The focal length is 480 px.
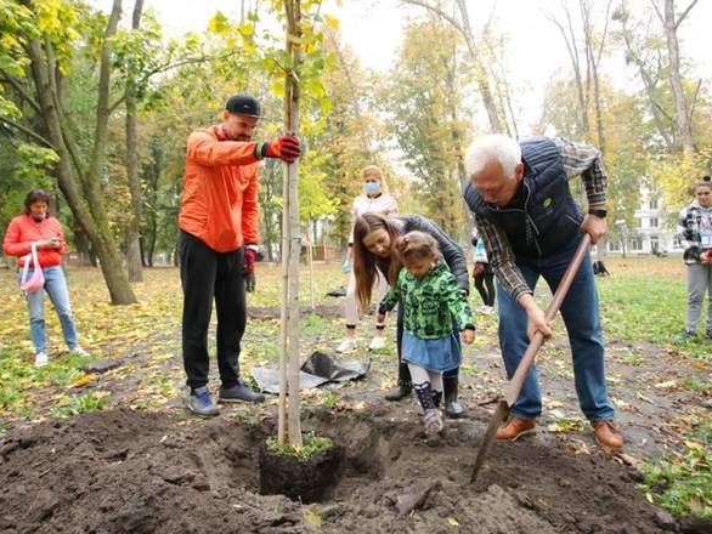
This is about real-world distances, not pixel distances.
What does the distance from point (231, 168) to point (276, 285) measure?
1169 centimetres

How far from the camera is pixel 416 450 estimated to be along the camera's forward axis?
2790mm

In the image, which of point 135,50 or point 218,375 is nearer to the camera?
point 218,375

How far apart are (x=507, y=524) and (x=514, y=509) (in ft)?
0.40

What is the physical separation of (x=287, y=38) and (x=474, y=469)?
2301 millimetres

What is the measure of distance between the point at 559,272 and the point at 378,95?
25827 millimetres

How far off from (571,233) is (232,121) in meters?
2.29

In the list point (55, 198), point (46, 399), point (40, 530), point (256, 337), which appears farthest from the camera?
point (55, 198)

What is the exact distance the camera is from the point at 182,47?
9.09m

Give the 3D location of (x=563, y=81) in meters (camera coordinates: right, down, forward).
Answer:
(12.09, -10.82, 27.78)

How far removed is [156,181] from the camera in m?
31.0

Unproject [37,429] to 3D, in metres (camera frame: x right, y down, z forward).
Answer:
(-2.00, 1.01, 3.10)

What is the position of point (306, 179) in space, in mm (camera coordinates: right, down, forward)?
(-873, -1571, 8609)

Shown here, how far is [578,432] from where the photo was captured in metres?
3.20

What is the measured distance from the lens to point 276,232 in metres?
35.1

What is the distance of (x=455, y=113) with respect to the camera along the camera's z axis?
84.6 feet

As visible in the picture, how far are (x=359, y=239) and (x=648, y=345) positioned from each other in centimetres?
460

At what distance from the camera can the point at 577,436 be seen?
3134 mm

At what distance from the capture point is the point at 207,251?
135 inches

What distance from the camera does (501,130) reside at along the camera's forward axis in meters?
16.3

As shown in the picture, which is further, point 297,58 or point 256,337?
point 256,337

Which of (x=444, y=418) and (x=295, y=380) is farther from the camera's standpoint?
(x=444, y=418)

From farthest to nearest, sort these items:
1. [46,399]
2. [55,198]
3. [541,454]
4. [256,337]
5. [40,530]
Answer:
[55,198] → [256,337] → [46,399] → [541,454] → [40,530]
